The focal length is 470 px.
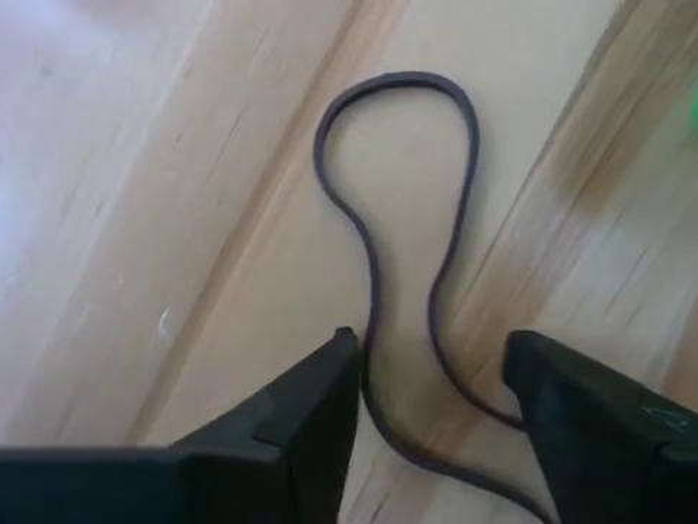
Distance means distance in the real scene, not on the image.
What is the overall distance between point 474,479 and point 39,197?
0.125m

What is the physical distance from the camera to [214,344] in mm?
116

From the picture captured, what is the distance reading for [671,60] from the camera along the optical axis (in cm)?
9.2

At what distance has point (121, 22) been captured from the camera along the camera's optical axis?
119 mm

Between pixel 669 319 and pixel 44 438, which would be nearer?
pixel 669 319

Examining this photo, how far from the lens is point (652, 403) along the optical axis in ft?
0.213

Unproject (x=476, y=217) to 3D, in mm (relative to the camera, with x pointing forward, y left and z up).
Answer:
(102, -28, 10)

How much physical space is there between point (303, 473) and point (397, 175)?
6.6 centimetres

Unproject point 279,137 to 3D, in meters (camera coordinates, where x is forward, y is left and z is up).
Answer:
(0.111, 0.016, 0.029)

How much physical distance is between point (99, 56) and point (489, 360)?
0.387ft

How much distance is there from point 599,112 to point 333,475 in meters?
0.090

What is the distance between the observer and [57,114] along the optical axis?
0.406 feet

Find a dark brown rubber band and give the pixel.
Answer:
[400,262]

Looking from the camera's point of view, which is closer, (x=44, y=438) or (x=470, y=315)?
(x=470, y=315)

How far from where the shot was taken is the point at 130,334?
12.1cm

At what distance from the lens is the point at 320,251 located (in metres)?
0.110

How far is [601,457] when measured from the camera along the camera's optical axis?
66 mm
